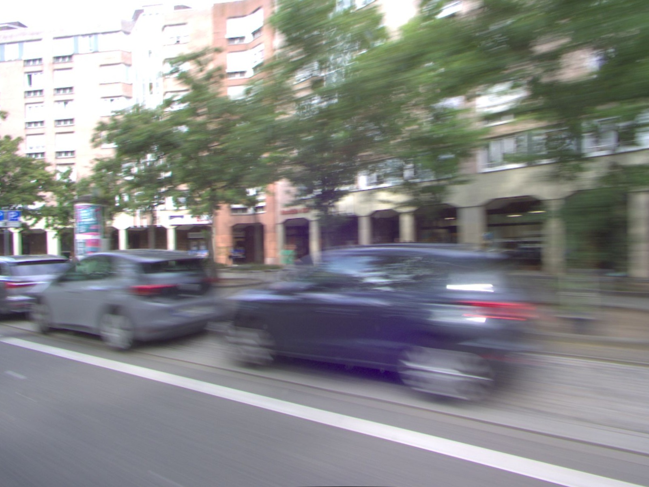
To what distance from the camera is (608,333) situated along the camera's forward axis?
6.26m

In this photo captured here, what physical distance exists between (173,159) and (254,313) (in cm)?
1447

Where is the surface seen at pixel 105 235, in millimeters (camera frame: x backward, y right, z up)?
(-21968, -11695, 370)

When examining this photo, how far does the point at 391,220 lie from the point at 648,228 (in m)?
14.0

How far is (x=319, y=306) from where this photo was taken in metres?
4.56

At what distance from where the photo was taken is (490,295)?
3.71m

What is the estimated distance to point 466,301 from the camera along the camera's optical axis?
12.1 ft

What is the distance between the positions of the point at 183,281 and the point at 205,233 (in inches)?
962

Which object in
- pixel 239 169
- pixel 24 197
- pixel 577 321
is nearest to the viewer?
pixel 577 321

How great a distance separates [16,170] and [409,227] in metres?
21.0

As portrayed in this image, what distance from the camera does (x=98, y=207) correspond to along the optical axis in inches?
854

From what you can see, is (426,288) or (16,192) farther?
(16,192)

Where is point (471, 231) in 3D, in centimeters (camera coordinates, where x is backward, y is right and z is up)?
(-1955, 736, 57)

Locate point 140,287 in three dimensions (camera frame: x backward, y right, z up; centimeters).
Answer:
(-619, -278, -64)

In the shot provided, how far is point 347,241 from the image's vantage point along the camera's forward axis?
2887 centimetres

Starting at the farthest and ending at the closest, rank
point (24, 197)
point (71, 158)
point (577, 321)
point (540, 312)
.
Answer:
point (71, 158), point (24, 197), point (540, 312), point (577, 321)

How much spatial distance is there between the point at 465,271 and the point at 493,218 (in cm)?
1947

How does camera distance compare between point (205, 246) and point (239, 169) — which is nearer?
point (239, 169)

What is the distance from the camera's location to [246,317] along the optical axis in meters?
5.53

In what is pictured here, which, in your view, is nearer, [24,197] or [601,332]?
[601,332]

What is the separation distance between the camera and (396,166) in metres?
15.4

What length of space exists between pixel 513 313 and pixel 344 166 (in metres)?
8.24

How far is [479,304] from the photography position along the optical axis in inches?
146
